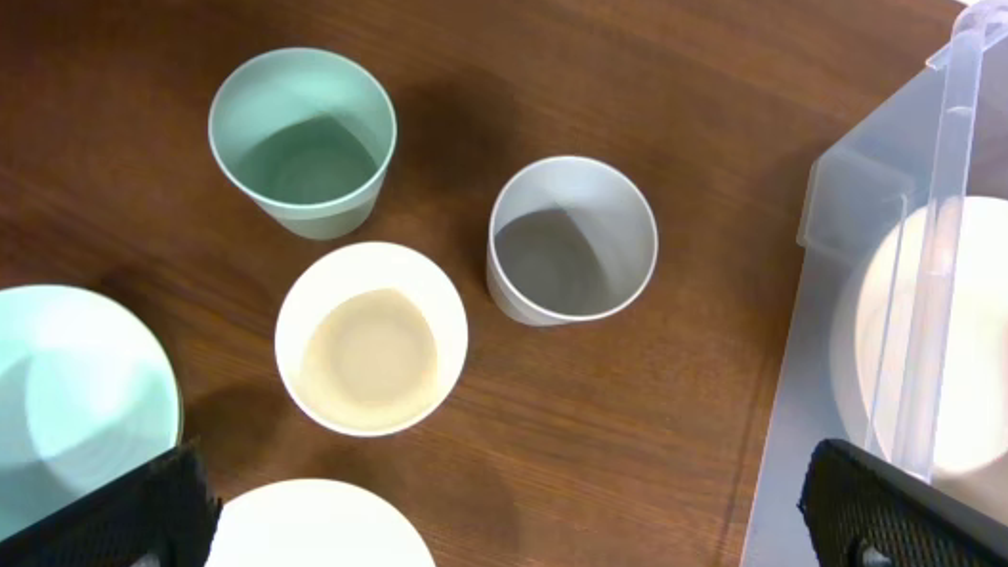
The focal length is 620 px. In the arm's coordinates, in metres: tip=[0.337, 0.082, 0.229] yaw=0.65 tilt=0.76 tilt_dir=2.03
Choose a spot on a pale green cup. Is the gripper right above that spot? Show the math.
Pale green cup: pixel (304, 111)
Spot straight below the gripper: (430, 450)
Gap right in the picture ≈ -0.073 m
Gap up in the picture ≈ 0.165 m
Picture right, in the arm's axes = (cos(yaw), sin(yaw)) = (cos(0.65), sin(0.65)) = (0.796, 0.605)
Picture up, in the arm's axes = (-sin(yaw), cos(yaw)) = (-0.605, 0.796)
Move = gap right * picture right + gap up * picture up = -0.073 * (0.796, 0.605) + 0.165 * (-0.605, 0.796) = (-0.158, 0.087) m
New position = tip + move = (0.337, 0.082) + (-0.158, 0.087) = (0.179, 0.169) m
Distance to move = sqrt((-0.158)^2 + 0.087^2) = 0.180 m
Lined up (within 0.02 m)? 0.180 >= 0.02, so no
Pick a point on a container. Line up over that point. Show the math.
Container: pixel (999, 128)
Spot straight below the gripper: (430, 450)
Gap right in the picture ≈ 0.309 m
Gap up in the picture ≈ 0.176 m
Picture right, in the arm's axes = (cos(yaw), sin(yaw)) = (cos(0.65), sin(0.65)) = (0.796, 0.605)
Picture up, in the arm's axes = (-sin(yaw), cos(yaw)) = (-0.605, 0.796)
Move = gap right * picture right + gap up * picture up = 0.309 * (0.796, 0.605) + 0.176 * (-0.605, 0.796) = (0.139, 0.327) m
New position = tip + move = (0.337, 0.082) + (0.139, 0.327) = (0.476, 0.409) m
Distance to move = sqrt(0.139^2 + 0.327^2) = 0.355 m
Lined up to begin with (within 0.02 m)? 0.355 >= 0.02, so no
